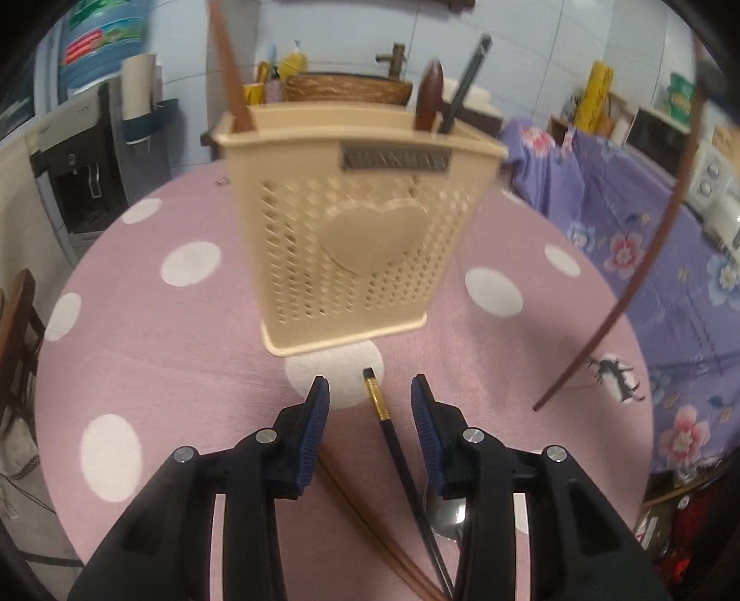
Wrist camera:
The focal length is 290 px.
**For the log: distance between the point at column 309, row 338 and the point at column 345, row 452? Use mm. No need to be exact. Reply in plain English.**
Taking depth into account, the point at column 309, row 338 and the point at column 345, row 452 are 83 mm apart.

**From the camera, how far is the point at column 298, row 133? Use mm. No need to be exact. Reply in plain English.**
In this image, the depth of the point at column 298, row 133 is roughly 87 mm.

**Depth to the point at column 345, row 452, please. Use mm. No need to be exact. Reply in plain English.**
In this image, the depth of the point at column 345, row 452 is roughly 162 mm.

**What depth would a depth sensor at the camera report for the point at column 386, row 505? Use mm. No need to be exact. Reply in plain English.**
Seen from the camera, the point at column 386, row 505 lies at a depth of 142 mm.

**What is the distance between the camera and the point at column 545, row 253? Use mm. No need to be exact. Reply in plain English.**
Measured from the camera, the point at column 545, row 253 is 361 mm away.

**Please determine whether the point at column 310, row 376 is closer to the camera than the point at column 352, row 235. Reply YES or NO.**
NO

